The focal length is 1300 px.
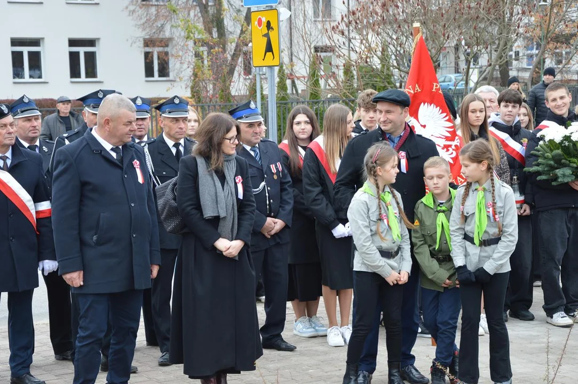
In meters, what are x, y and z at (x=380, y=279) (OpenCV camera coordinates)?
(0.68, 0.64, 9.56)

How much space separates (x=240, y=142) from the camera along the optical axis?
11861 millimetres

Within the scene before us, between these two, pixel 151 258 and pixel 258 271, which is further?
pixel 258 271

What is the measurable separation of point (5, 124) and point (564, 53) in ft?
95.6

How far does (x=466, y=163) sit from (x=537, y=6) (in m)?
19.8

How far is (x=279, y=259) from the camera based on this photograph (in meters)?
12.0

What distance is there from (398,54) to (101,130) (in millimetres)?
16709

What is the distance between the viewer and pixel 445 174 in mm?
9860

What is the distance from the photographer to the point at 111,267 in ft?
29.4

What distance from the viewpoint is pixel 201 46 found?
138 feet

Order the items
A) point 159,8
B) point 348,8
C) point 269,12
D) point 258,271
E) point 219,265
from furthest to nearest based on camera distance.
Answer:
point 159,8
point 348,8
point 269,12
point 258,271
point 219,265

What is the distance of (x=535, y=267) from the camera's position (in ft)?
49.1

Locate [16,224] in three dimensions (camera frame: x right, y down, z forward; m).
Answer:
(-2.13, 0.25, 10.17)

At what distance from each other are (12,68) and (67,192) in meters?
51.4

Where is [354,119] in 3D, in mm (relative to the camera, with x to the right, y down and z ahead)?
(721, -795, 14279)

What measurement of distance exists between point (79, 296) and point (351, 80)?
19.1 m

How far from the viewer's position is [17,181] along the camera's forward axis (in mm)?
10290

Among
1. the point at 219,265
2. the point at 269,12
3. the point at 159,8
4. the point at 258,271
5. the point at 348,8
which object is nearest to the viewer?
the point at 219,265

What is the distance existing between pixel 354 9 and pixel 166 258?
49.9 feet

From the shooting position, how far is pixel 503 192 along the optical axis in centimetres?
950

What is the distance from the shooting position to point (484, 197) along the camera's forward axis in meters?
9.52

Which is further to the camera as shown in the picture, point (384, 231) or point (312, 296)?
point (312, 296)

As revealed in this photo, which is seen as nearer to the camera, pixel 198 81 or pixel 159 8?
pixel 198 81
